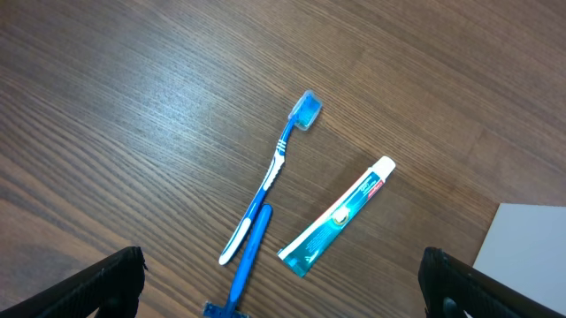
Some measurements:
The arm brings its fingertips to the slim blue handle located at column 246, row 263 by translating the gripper 3.3 cm left, 12.7 cm down and 12.1 cm forward.
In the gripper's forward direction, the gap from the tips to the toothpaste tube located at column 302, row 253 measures 13.6 cm.
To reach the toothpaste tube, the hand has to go right.
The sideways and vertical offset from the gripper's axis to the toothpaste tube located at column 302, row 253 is 1.8 cm right and 12.8 cm down.
